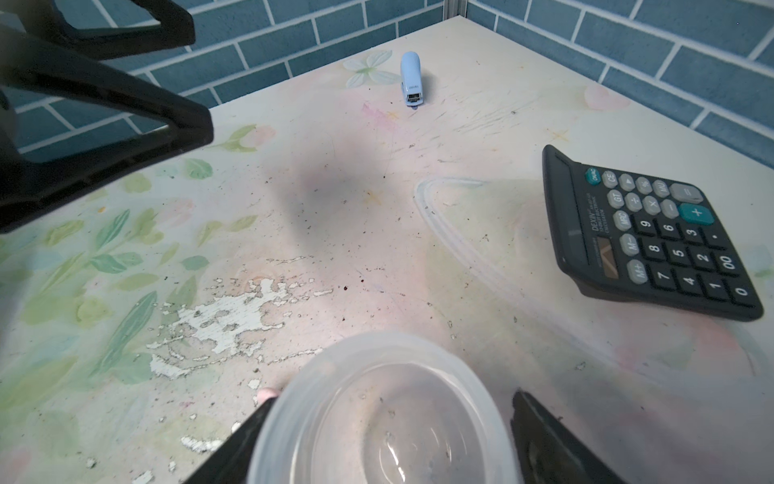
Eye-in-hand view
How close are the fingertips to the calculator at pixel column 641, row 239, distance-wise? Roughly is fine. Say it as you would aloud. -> twenty-two centimetres
